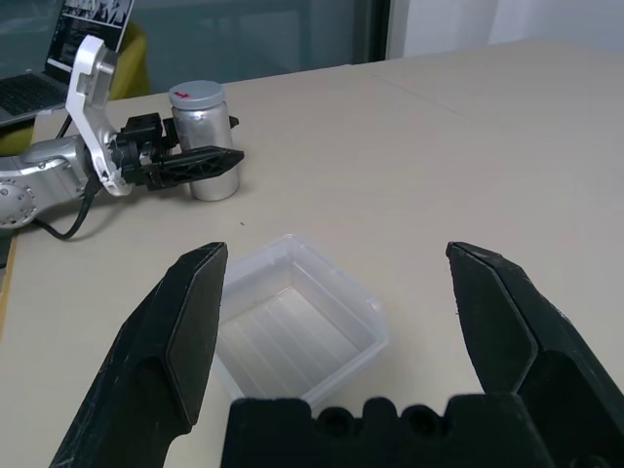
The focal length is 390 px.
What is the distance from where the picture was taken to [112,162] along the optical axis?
1.143 feet

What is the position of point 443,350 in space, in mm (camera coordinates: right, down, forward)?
(100, 84, 269)

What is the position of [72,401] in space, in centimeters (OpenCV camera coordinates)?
(-14.6, 10.8, 24.1)

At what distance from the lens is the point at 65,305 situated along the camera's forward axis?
1.016 feet

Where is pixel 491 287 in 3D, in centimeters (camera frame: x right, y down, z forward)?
(4.7, 1.4, 9.4)

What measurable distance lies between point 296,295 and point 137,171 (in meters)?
0.186

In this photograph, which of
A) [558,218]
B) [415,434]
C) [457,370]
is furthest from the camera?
[558,218]

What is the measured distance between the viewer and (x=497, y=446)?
5.4cm

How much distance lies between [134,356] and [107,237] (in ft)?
1.157

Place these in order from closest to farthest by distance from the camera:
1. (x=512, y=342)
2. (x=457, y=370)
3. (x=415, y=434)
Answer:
1. (x=415, y=434)
2. (x=512, y=342)
3. (x=457, y=370)

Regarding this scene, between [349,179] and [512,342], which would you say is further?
[349,179]

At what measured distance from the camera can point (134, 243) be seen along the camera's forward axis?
1.238 ft

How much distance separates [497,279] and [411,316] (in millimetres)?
211

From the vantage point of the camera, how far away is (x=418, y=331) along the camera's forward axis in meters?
0.283

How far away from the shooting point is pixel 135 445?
0.068 m

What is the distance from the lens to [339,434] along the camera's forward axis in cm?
6.1

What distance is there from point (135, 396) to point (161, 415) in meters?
0.012

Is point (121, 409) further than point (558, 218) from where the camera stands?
No

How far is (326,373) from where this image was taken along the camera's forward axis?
254mm

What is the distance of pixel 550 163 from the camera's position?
0.475 meters

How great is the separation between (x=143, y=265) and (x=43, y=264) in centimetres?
9.3

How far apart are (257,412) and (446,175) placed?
0.442 metres

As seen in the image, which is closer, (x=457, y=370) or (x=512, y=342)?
(x=512, y=342)
